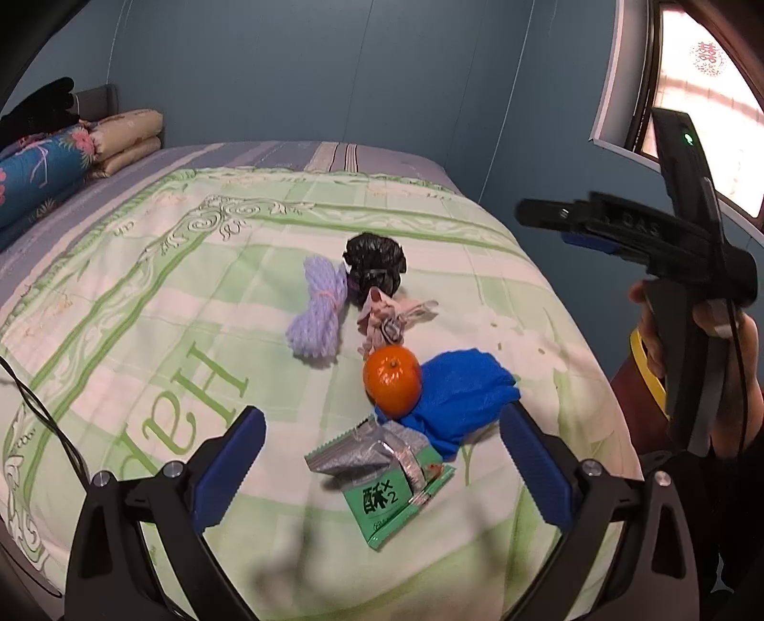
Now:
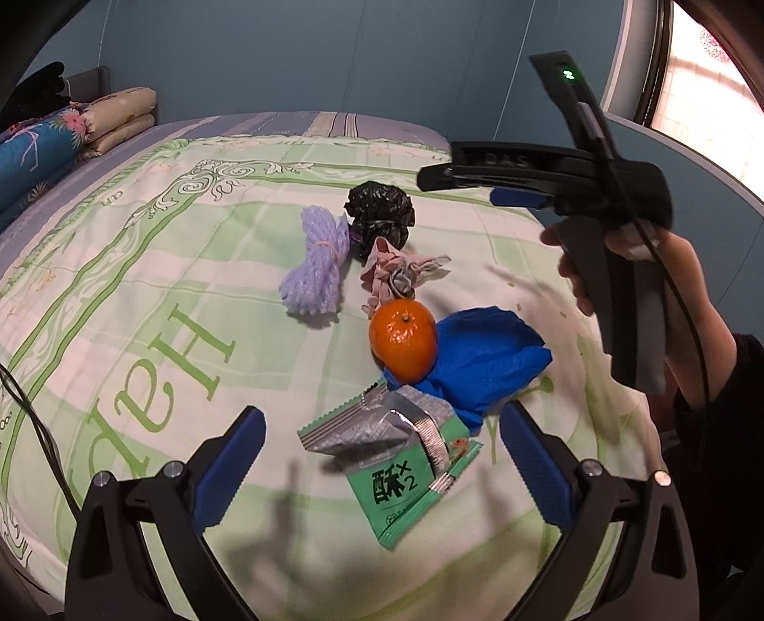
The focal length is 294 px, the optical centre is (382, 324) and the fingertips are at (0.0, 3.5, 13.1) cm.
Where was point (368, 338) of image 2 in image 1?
[362, 379]
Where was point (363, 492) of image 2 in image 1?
[356, 505]
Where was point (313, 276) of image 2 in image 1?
[315, 325]
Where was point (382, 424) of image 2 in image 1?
[370, 451]
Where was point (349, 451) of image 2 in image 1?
[345, 472]
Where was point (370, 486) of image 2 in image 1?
[361, 500]
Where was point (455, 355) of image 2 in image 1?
[436, 393]
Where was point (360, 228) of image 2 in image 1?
[356, 276]
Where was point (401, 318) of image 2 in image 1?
[390, 363]
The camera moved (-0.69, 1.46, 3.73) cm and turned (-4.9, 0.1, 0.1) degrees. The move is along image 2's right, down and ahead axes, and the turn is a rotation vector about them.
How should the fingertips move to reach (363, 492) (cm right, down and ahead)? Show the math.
Same point in image 1: (356, 505)
Lens distortion: too large to triangulate
Depth ≈ 12.7 cm
Right of the camera ≈ -0.9 cm
Down from the camera ≈ 8.2 cm
Offset = (right, down, depth) − fingertips = (-0.9, 8.2, 12.7) − (0.0, 3.5, 13.1) = (-0.9, 4.7, -0.4) cm
Is that point where the fingertips would close? no
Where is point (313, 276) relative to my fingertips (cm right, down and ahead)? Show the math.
Same point in image 1: (315, 325)
Lens distortion: small
Corrected for the turn = (315, 325) rotated by (4.9, -0.1, -0.1) degrees = (314, 300)
Shift in y = 300 − 276 = 24 px
Pixels from centre = 300 − 324 = -24 px
Depth = (focal length × move down − pixels from centre × move ahead) ÷ shift = (294 × 1.46 − (-24) × 3.73) ÷ 24 = (429.24 − (-89.52)) ÷ 24 = 518.76 ÷ 24 = 21.6 cm
Right of the camera = (x − centre x) × depth ÷ focal length = (313 − 382) × 21.6 ÷ 294 = -5.1 cm
Down from the camera = (y − centre y) × depth ÷ focal length = (276 − 324) × 21.6 ÷ 294 = -3.5 cm
Offset = (right, down, depth) − fingertips = (-5.1, -3.5, 21.6) − (0.0, 3.5, 13.1) = (-5.1, -7.0, 8.5) cm
Is that point where the fingertips would close? no
